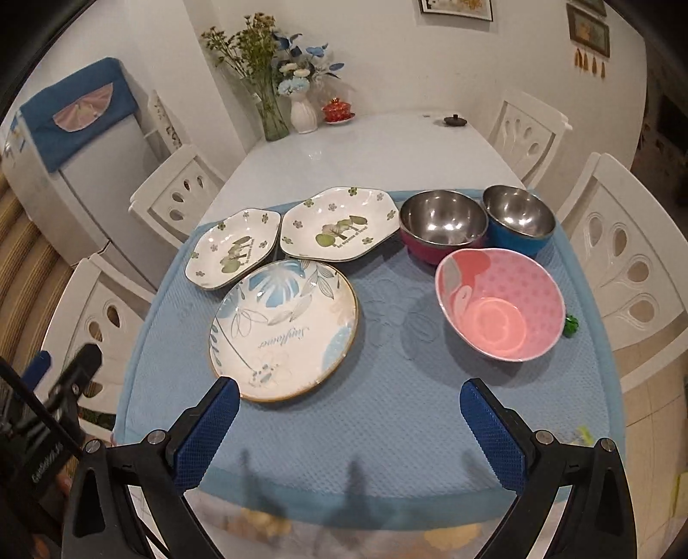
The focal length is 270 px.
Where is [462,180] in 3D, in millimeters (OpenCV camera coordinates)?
(236, -252, 461)

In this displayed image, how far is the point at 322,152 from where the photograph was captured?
64.7 centimetres

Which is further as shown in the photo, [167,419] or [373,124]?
[373,124]

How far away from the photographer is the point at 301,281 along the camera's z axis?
0.361 m

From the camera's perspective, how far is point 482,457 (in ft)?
0.657

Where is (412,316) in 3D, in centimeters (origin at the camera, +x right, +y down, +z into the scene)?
(7.7, 1.4, 30.6)

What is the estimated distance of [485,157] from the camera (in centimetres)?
51.1

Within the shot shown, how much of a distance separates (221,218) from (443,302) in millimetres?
541

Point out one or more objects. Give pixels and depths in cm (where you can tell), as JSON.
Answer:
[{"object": "round blue-leaf plate", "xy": [284, 329], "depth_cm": 32.5}, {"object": "fridge", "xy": [81, 180]}, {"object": "pink dotted bowl", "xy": [500, 309], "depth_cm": 28.1}, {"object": "blue shell", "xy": [518, 216], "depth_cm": 31.8}, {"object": "white table", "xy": [370, 149], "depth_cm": 60.4}, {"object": "magenta shell", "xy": [442, 224], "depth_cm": 34.3}]

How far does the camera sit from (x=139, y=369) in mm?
336

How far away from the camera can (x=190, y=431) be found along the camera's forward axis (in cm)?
6.7

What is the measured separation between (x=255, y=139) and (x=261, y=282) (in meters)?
0.789

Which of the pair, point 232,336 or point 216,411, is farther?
point 232,336

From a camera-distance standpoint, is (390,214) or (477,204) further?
(390,214)

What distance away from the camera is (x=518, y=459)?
0.187 feet

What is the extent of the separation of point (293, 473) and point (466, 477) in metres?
0.172

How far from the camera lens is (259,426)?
0.866 ft

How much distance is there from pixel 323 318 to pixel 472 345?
17.9 cm
